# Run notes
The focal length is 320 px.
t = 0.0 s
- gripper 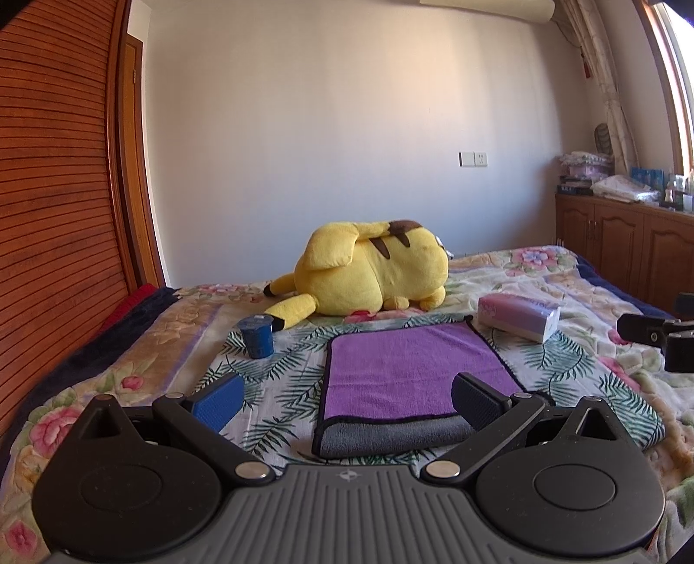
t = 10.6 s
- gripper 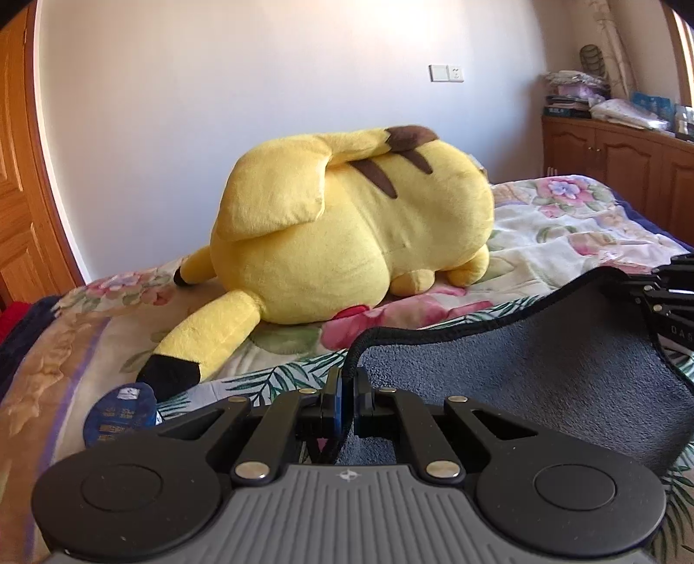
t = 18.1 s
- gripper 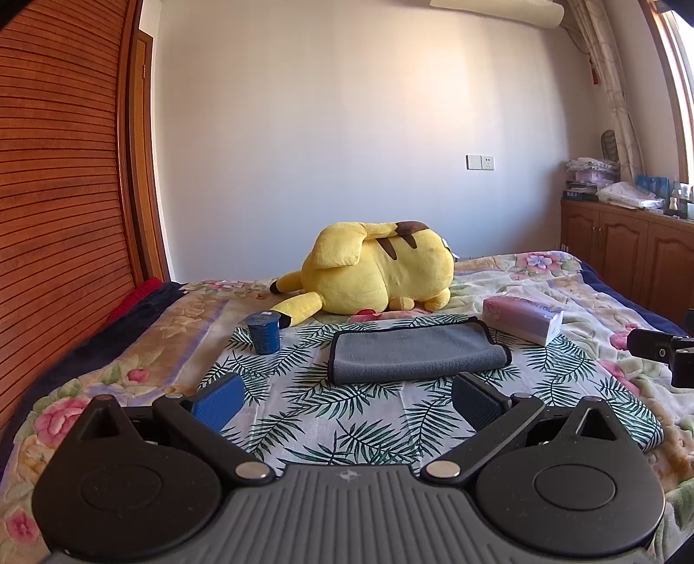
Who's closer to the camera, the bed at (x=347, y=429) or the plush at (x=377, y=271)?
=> the bed
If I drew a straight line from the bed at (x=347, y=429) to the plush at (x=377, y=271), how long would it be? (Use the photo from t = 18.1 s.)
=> 45.3cm
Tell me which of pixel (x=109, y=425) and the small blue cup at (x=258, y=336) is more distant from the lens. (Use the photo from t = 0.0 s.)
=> the small blue cup at (x=258, y=336)
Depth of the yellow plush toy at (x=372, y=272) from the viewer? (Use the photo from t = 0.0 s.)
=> 75.8cm
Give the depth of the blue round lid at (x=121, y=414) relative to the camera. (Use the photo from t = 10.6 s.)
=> 17.0cm
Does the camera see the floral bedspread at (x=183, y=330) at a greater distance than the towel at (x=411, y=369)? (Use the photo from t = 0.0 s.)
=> yes
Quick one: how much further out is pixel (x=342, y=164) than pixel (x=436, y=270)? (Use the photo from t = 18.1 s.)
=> 86.0cm
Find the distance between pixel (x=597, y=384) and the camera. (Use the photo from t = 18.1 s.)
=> 38.1cm
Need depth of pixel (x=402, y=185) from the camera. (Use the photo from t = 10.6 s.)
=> 36.9cm
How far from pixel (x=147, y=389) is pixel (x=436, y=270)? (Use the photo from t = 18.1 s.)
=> 67.4cm
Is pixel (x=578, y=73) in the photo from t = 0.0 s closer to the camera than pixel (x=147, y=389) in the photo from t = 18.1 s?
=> no
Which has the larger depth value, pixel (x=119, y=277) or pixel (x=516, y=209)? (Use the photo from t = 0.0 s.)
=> pixel (x=516, y=209)
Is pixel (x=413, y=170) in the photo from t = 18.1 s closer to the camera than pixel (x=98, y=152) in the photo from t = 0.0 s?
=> no
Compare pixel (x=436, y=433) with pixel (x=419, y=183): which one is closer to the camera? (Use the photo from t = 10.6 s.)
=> pixel (x=436, y=433)
